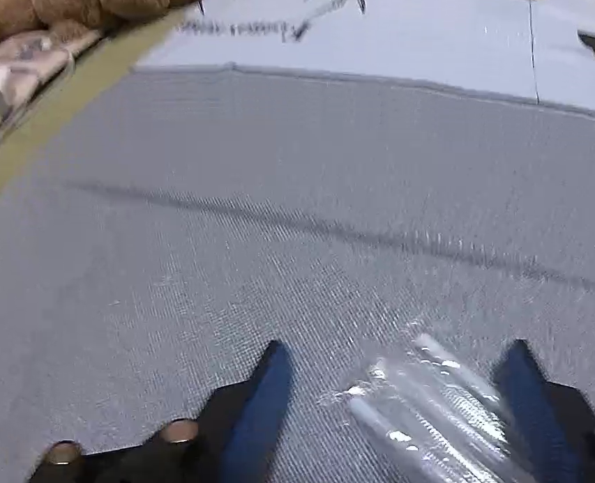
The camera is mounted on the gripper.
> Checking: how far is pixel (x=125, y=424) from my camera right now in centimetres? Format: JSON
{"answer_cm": 11.9}
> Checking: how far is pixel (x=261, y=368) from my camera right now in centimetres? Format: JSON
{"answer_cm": 10.4}
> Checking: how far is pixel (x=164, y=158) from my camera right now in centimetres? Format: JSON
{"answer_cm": 20.5}
